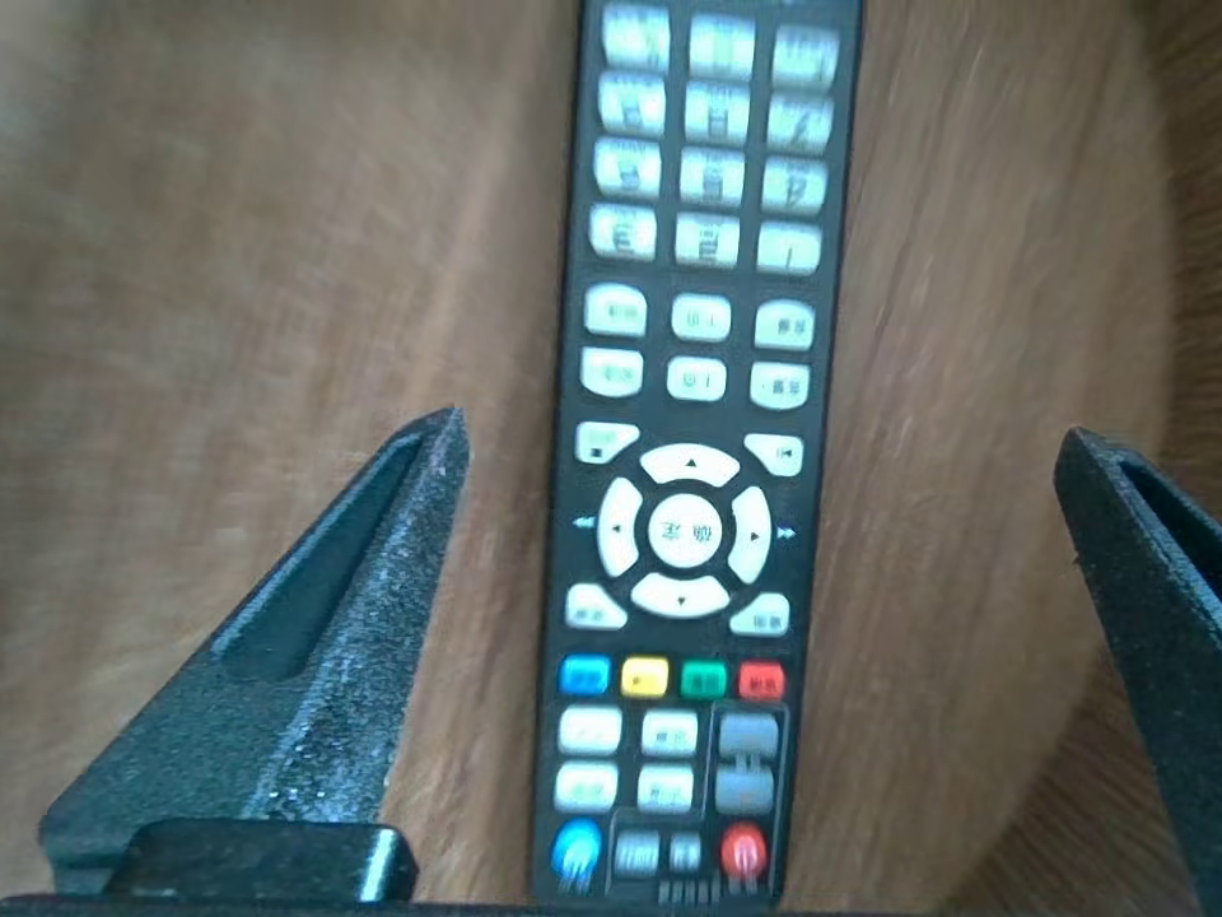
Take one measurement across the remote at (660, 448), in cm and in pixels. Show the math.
True span ≈ 4.7 cm
Endpoints: (554, 442), (819, 459)
Span in the image = √((819 - 554)² + (459 - 442)²) = 266 px
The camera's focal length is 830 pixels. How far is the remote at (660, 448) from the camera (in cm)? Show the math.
Distance from the camera = focal length · true span / span in the image = 830 · 4.7 / 266 = 14.7 cm
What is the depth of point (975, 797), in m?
0.174
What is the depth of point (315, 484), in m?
0.157
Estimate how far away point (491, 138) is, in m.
0.158
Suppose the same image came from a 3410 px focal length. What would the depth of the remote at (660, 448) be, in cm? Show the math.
Distance from the camera = focal length · true span / span in the image = 3410 · 4.7 / 266 = 60.3 cm
